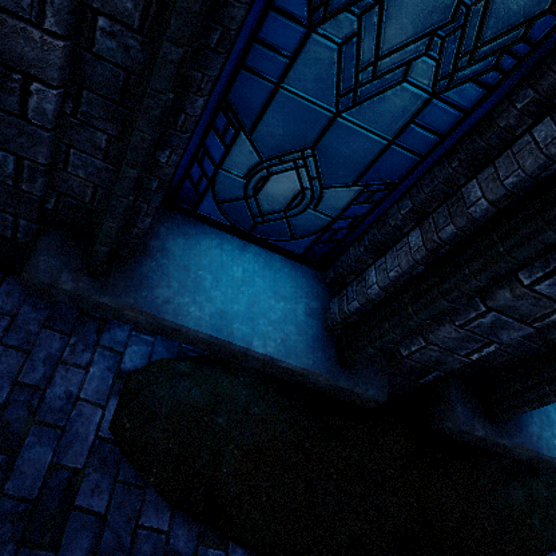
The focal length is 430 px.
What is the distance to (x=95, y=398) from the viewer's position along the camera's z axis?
2.67 metres

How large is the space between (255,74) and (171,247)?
4.00 feet

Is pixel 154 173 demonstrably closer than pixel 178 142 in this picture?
No

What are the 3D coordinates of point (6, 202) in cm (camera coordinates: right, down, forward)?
(-157, -43, 225)

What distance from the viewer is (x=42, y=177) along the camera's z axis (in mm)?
2096

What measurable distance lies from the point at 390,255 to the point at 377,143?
0.67 meters

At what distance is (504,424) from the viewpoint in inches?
139

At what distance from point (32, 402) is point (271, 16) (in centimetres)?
250

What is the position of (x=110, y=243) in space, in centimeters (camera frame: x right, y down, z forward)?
(-89, -19, 217)

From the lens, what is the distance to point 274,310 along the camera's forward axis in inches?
116

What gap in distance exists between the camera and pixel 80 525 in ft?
7.61

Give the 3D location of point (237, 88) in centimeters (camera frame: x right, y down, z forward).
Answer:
(-22, -101, 217)

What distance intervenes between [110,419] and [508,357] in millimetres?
2729

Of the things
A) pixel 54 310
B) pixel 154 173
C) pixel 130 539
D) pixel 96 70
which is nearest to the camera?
pixel 96 70

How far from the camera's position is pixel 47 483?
2.33 metres

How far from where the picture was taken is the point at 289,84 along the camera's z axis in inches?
84.6

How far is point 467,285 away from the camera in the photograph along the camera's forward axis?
2273mm

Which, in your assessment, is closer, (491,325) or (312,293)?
(491,325)

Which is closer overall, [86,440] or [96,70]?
[96,70]

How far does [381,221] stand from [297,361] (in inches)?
41.5

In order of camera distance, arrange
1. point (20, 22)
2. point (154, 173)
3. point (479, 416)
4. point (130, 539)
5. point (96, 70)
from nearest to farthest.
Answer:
point (20, 22) → point (96, 70) → point (154, 173) → point (130, 539) → point (479, 416)

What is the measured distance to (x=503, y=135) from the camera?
224 centimetres

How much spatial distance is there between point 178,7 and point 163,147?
0.75 meters
